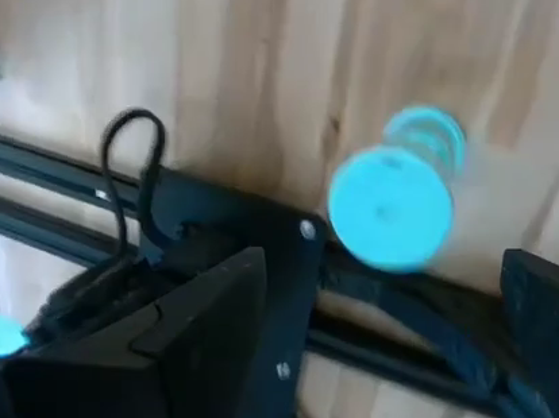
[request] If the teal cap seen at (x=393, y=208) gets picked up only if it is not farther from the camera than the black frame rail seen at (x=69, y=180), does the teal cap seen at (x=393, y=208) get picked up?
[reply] yes
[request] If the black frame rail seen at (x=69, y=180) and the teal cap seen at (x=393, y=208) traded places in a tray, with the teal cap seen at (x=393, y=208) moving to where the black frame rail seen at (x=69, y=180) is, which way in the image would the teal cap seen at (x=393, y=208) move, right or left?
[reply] left
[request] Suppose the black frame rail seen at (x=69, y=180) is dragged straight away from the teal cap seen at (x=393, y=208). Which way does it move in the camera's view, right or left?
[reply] left
